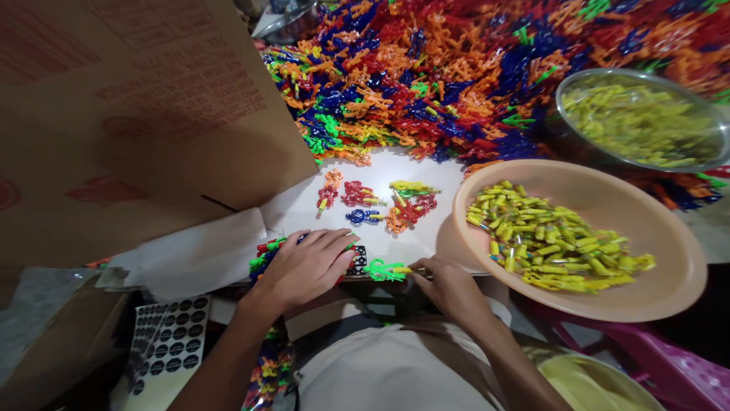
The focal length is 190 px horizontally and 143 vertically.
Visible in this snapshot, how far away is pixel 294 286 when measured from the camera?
0.250 meters

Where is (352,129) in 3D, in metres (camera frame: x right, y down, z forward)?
(-0.035, -0.279, 0.520)

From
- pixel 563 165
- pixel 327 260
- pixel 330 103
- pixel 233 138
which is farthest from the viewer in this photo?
pixel 330 103

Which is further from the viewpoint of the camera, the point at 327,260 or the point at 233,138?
the point at 233,138

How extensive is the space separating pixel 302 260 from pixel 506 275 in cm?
32.1

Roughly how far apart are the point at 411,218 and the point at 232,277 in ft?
1.382

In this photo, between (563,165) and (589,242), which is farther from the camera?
(563,165)

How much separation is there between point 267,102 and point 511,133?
57.8cm

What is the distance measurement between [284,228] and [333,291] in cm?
26.1

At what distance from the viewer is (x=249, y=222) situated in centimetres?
44.0

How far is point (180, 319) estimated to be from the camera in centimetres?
50.8

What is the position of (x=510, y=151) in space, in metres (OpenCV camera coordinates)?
(0.359, -0.177, 0.483)

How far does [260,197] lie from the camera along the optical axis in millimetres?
471

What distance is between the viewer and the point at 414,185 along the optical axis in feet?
1.624

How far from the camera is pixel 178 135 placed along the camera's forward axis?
0.262m

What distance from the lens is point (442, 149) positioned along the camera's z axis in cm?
56.5

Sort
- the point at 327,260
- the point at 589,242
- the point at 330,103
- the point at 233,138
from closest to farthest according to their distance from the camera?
1. the point at 327,260
2. the point at 233,138
3. the point at 589,242
4. the point at 330,103

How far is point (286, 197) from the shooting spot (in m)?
0.505

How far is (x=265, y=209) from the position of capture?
0.493 meters

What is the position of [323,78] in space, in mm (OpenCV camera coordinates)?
(-138, -557, 611)

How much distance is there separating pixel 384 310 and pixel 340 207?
75.1cm

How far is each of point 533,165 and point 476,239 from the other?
0.232 m
